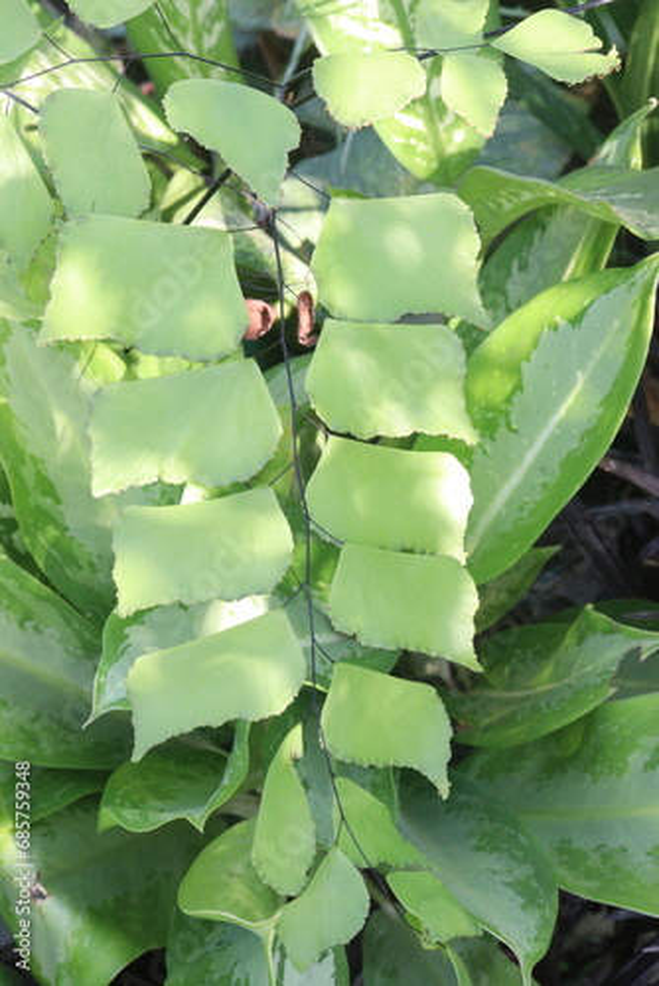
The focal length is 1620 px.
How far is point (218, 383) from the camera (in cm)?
42.7
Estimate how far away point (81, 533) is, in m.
0.554
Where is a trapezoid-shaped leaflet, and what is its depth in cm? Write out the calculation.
Position in the image: (146, 288)
Endpoints: (56, 273), (245, 306)
Apparent span = √((245 − 56)² + (306 − 273)²) = 192 px
Real span ≈ 5.0 cm
Depth = focal length × real span ÷ apparent span = 1620 × 5.0 ÷ 192 = 42.2 cm
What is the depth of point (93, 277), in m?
0.422
